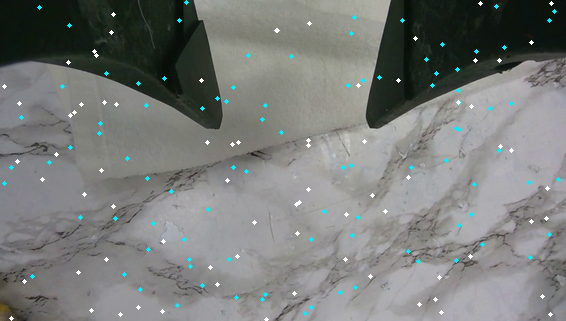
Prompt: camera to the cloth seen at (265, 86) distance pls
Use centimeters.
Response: 21.7

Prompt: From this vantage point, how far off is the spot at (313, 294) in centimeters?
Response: 21.3

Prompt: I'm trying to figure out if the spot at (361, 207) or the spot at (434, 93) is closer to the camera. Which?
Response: spot at (434, 93)

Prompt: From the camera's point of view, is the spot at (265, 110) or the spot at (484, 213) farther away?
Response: spot at (484, 213)

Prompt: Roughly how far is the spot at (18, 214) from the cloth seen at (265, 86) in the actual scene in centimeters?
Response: 18.1

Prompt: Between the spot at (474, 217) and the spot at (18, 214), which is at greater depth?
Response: spot at (474, 217)

